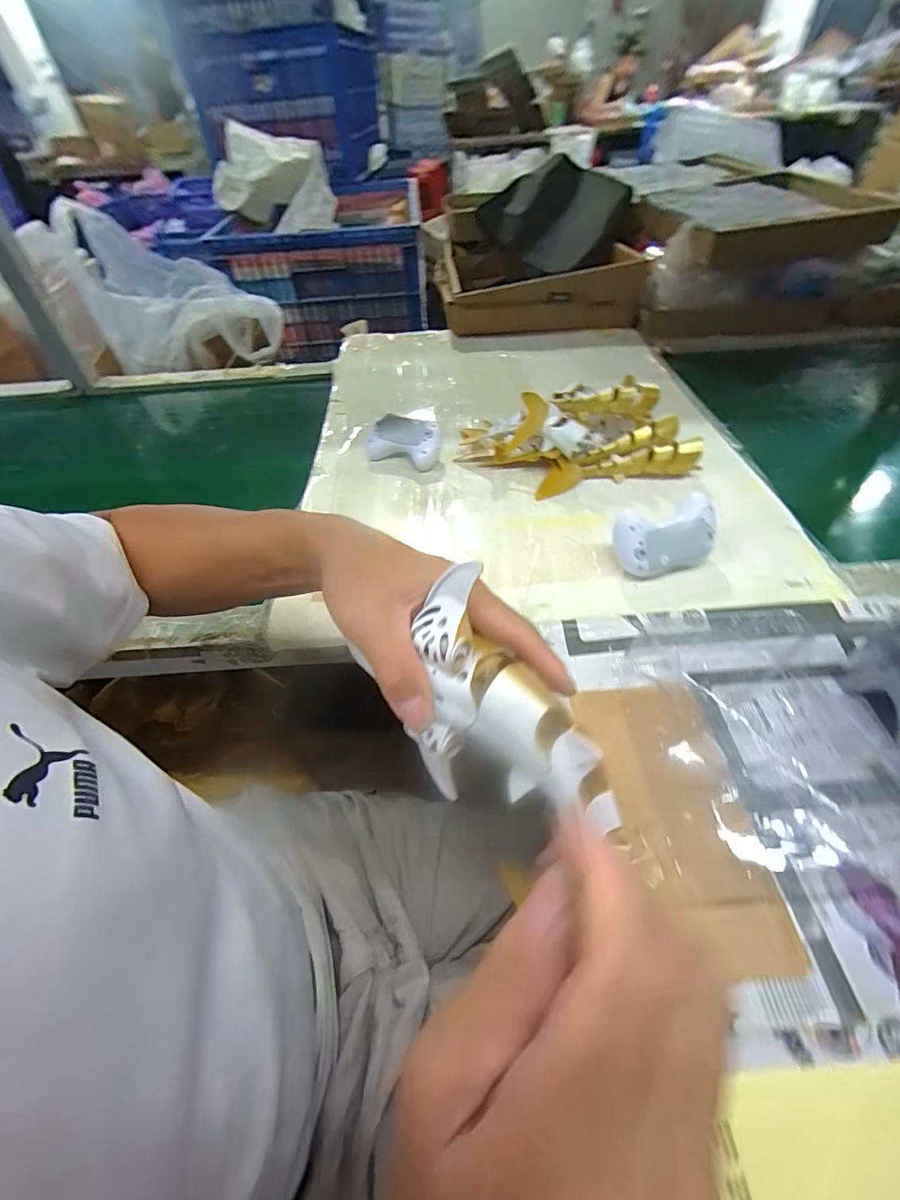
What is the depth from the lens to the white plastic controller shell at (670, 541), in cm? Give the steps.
Edges: (613, 551), (716, 521)
Physical size parallel to the image plane ≈ 11.5 cm
Size in pixels = sqrt((716 - 613)^2 + (551 - 521)^2) = 107 px
Focal length ≈ 460 px
Depth = focal length * physical size / size in pixels = 460 * 11.5 / 107 = 49.4 cm
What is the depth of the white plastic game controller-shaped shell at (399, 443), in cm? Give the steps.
Edges: (366, 443), (440, 443)
Physical size parallel to the image plane ≈ 10.8 cm
Size in pixels = 440 - 366 = 74 px
Depth = focal length * physical size / size in pixels = 460 * 10.8 / 74 = 67.1 cm
